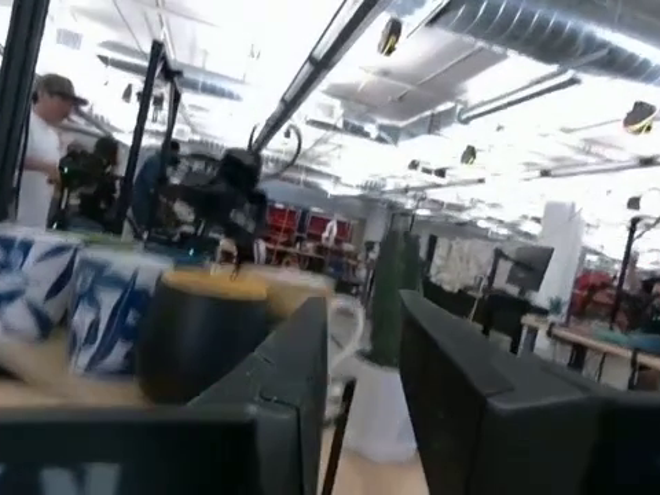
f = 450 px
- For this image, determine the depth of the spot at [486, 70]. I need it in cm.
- 440.3 cm
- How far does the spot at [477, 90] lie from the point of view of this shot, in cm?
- 480.3 cm
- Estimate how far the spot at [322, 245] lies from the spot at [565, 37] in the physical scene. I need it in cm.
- 332.9 cm
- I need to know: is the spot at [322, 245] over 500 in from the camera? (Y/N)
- N
